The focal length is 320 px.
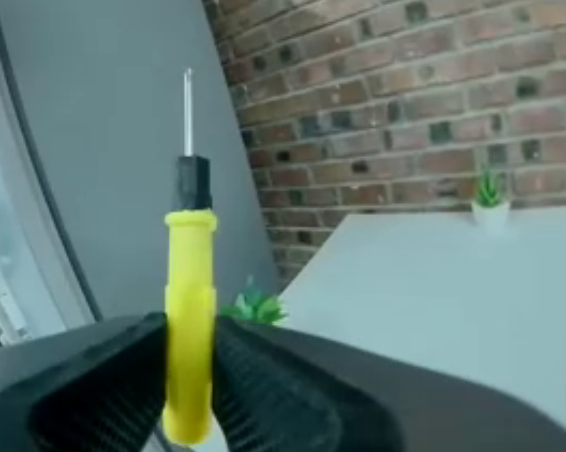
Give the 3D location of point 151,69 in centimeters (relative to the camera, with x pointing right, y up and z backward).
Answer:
(-23.2, 28.5, -51.0)

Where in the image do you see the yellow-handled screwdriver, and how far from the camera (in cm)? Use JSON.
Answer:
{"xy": [187, 330], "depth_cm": 11.1}

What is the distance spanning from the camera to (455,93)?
0.573m

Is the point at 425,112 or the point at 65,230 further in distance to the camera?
the point at 425,112

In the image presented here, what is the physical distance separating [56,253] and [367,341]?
0.429 metres

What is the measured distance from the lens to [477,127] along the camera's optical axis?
585 millimetres

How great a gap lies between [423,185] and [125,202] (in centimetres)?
58.5

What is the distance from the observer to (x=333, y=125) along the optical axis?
2.338 feet

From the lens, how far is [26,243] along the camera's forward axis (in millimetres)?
340

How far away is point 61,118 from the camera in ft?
1.211

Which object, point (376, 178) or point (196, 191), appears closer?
point (196, 191)

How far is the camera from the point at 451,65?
552 millimetres

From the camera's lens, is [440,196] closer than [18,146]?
No

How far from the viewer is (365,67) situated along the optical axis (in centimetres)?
62.0

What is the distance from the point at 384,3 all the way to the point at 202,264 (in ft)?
2.130

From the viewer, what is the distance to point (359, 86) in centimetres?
64.5

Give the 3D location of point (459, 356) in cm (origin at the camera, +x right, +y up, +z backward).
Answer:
(20.8, -15.3, -37.4)

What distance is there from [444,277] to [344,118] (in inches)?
14.84
